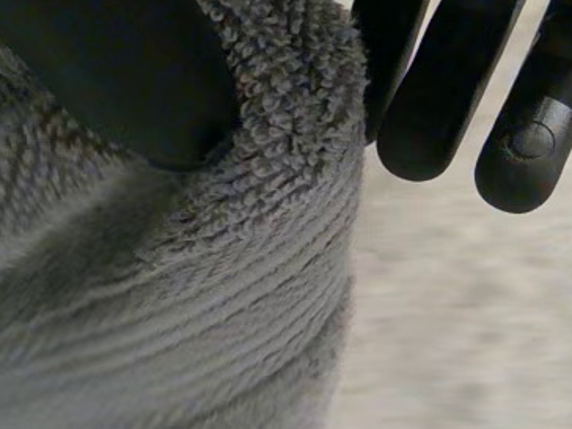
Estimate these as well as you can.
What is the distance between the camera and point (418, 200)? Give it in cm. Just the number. 53.9
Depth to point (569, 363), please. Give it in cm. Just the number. 47.2
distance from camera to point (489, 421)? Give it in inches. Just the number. 18.7
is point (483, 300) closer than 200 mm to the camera no
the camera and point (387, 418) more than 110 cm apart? no
